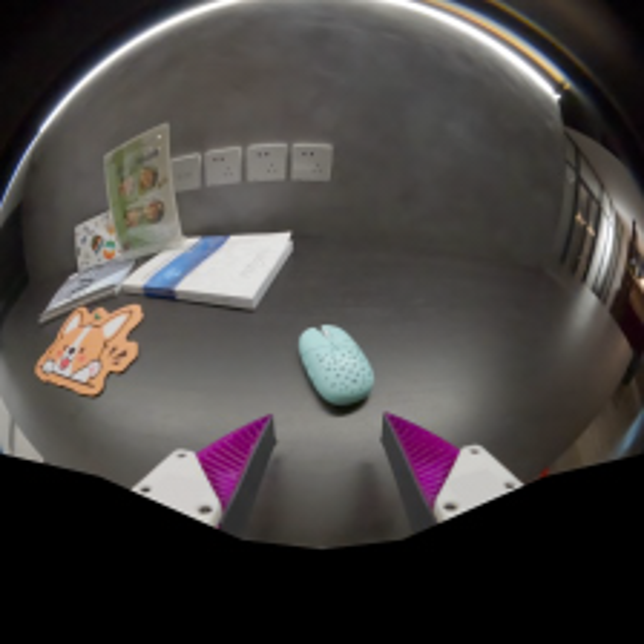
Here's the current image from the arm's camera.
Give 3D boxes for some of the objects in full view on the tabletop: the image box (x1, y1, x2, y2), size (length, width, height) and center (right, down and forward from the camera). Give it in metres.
light blue computer mouse: [299, 325, 374, 405]; [0.093, 0.055, 0.032]; [0.011, 0.045, 0.256] m

